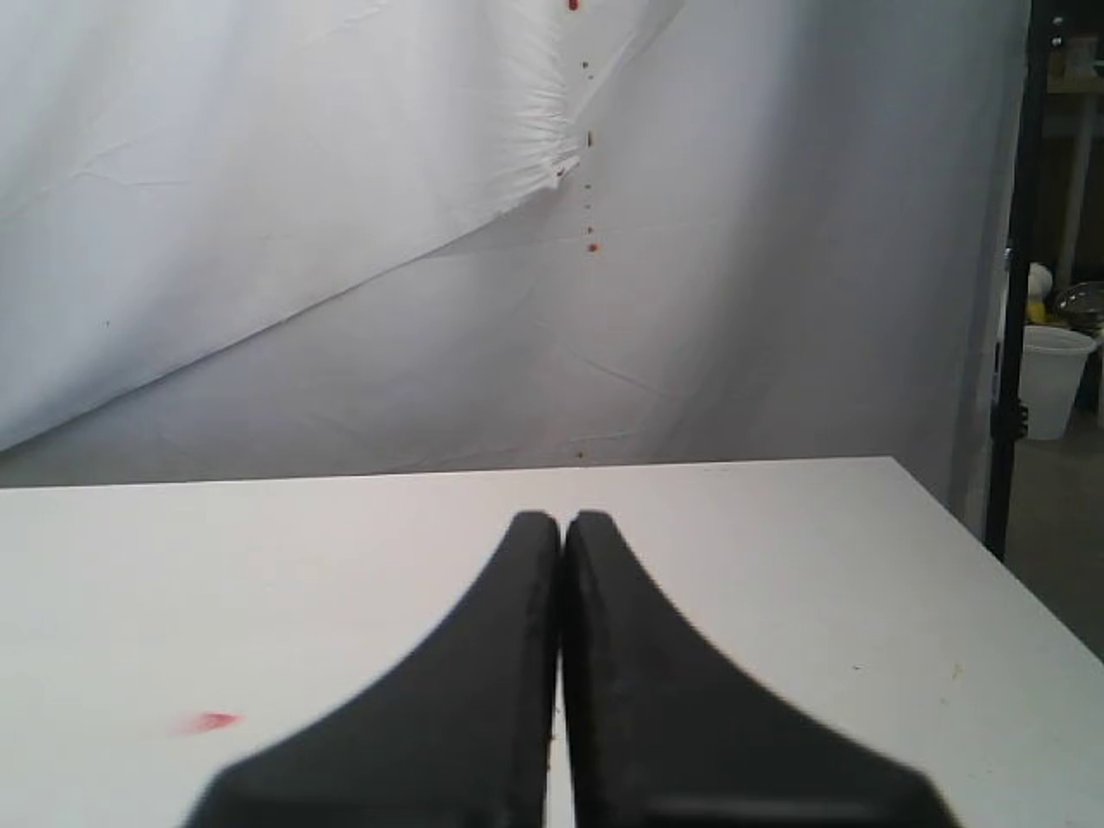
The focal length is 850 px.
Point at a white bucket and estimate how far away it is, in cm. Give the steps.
Location: (1053, 382)
Endpoints: (1050, 440), (1060, 328)
Size in the image = sqrt((1060 - 1050)^2 + (440 - 328)^2) = 112 px
Actual size ≈ 33.0 cm
Distance from the camera = focal length * actual size / size in the image = 850 * 33.0 / 112 = 250.4 cm
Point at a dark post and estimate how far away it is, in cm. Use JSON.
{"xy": [1018, 259], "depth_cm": 93.6}
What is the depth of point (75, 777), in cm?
39.8
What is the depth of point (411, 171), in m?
0.90
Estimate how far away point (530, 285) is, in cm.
95.0
